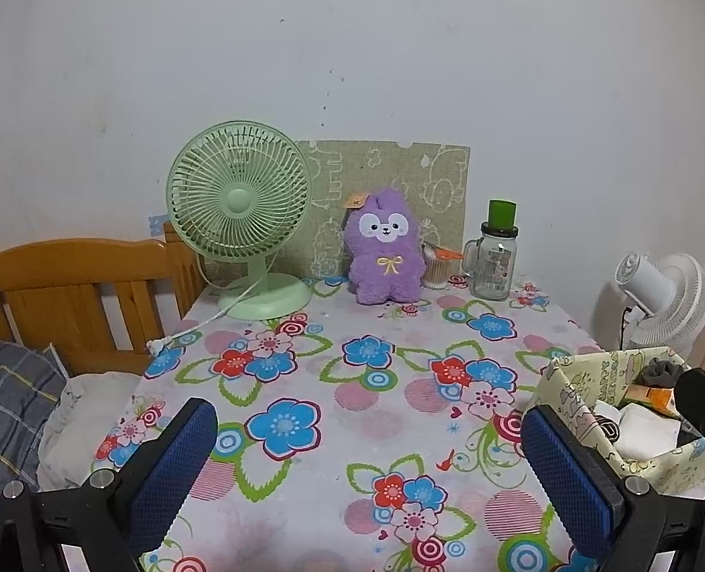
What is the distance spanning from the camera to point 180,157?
1.494ft

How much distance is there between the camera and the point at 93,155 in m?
0.631

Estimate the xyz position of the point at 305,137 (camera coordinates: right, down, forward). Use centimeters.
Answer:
(-9.3, -28.9, 67.3)

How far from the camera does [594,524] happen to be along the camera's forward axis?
5.6 centimetres

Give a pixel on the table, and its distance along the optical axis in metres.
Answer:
(363, 417), 0.395 metres

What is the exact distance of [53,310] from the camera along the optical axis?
0.717 metres

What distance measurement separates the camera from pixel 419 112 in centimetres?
66.5

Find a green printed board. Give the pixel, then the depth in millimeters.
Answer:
(411, 179), 720 millimeters

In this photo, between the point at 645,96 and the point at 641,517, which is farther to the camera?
the point at 645,96

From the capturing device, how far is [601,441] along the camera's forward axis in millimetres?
216

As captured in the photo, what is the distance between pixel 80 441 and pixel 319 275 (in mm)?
573

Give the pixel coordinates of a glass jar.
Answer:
(496, 262)

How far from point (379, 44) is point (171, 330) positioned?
0.773 m

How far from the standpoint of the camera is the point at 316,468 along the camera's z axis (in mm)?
326

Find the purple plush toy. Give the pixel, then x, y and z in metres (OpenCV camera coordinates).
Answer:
[385,256], at (0.058, -0.051, 0.643)

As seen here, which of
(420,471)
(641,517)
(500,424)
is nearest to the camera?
(641,517)

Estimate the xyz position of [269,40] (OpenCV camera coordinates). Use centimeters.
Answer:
(-16.5, -48.0, 58.6)

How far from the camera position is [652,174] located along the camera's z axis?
721 millimetres

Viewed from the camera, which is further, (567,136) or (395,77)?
(567,136)

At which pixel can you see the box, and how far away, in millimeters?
(566,387), 281 millimeters

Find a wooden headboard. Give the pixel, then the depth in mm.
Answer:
(65, 292), 706 mm

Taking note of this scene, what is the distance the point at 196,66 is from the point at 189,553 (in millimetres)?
776

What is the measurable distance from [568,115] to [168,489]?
0.916 m
